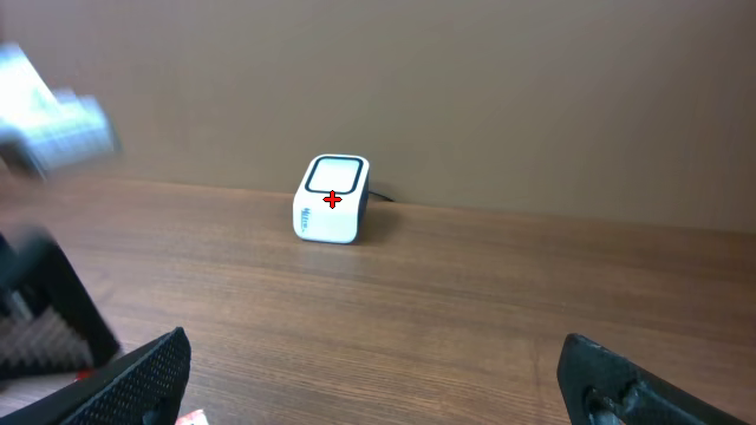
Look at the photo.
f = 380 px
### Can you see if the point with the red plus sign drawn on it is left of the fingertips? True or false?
true

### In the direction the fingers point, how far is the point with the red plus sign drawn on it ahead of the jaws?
39.3 cm

